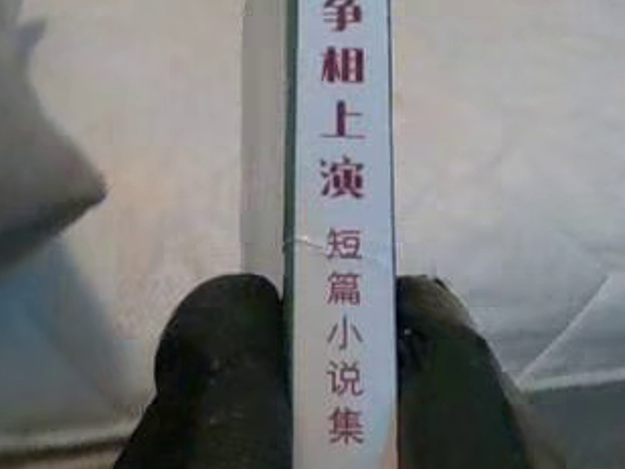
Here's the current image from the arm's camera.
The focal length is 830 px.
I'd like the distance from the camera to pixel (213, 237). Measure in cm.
Approximately 48.7 cm
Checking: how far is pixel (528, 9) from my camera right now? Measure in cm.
Approximately 72.7 cm
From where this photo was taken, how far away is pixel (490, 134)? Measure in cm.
Approximately 56.9 cm
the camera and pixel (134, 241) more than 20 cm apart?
Yes
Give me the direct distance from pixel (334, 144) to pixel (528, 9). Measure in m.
Approximately 0.696 m
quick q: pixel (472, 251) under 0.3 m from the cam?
No
